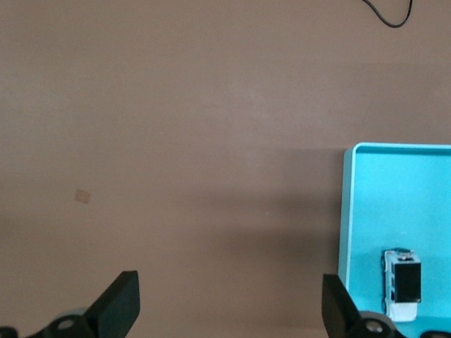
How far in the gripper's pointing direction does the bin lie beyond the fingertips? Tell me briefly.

31.2 centimetres or so.

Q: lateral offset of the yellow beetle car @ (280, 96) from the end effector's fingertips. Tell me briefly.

I don't see any yellow beetle car in this image.

